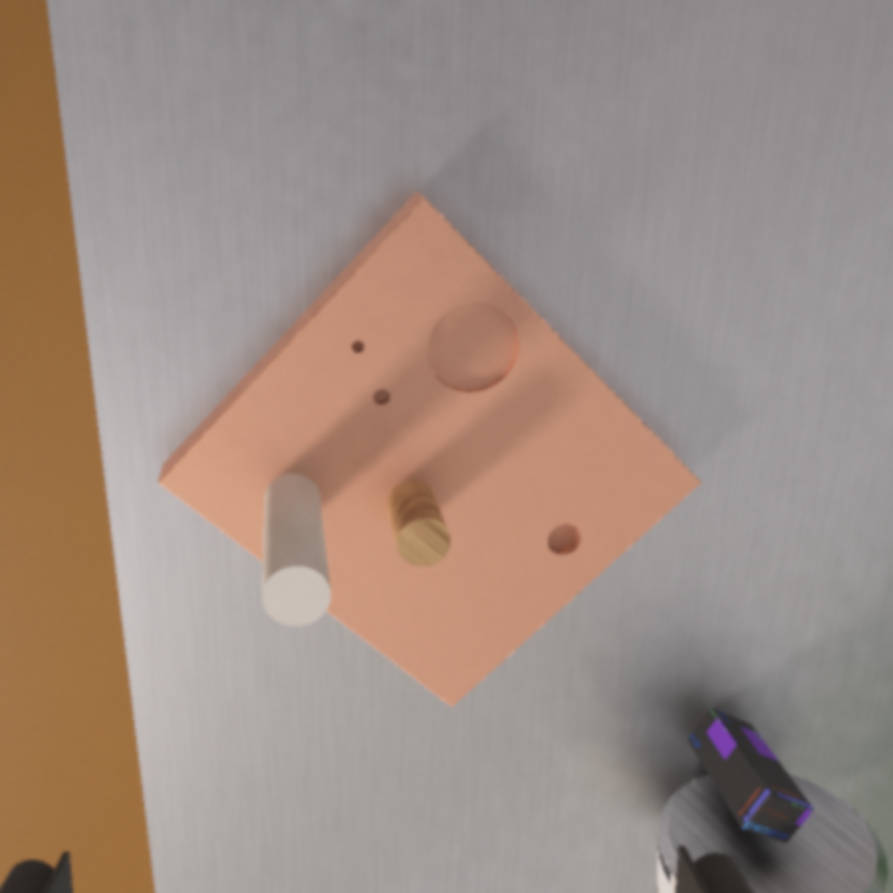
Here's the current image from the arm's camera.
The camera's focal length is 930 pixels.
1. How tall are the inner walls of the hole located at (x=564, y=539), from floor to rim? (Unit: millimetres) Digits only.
6
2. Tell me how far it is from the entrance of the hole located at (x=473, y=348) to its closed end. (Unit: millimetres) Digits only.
3
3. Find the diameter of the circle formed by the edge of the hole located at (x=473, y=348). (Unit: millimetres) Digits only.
31
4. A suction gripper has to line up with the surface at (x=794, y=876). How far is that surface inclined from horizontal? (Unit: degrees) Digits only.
90
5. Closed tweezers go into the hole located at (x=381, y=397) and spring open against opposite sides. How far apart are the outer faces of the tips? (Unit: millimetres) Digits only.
6
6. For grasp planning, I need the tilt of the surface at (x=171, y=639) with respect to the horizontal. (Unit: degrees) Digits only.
0
